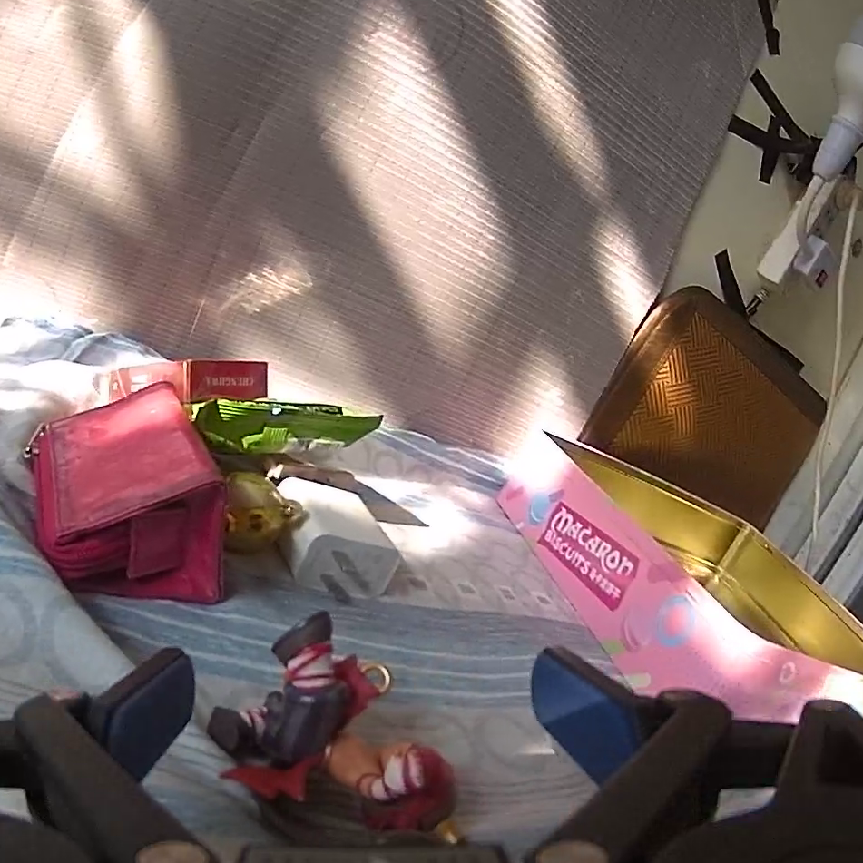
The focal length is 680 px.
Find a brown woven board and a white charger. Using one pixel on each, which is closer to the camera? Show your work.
Brown woven board: at (398, 142), depth ≈ 42.6 cm
White charger: at (338, 551), depth ≈ 30.2 cm
Depths: 30.2 < 42.6
Closer to the camera: white charger
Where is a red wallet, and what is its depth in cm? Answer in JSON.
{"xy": [126, 481], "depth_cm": 24.0}
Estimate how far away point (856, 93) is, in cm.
37.7
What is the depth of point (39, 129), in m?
0.351
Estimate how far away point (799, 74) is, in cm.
48.1
